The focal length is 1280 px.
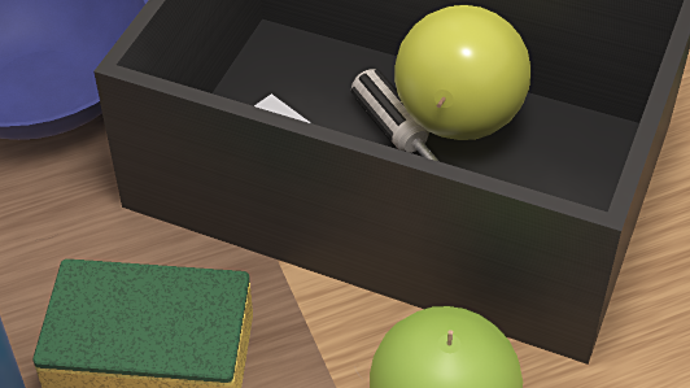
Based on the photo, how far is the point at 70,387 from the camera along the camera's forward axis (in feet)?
2.284

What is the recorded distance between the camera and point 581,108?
852 millimetres

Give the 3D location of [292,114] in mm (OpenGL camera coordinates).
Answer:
(-33, 49, -793)

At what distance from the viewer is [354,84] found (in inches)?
33.13

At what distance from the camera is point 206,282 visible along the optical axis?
2.344 ft

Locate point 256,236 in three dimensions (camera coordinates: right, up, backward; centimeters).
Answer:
(-5.3, -2.6, -76.6)

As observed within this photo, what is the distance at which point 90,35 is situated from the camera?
0.890 meters

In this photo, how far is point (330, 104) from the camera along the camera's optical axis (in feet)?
2.807

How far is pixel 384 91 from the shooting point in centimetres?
82.9

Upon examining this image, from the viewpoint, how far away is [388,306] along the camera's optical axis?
753 mm

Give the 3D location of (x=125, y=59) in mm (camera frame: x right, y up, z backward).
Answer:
(-126, 77, -722)

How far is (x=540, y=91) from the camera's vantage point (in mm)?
857
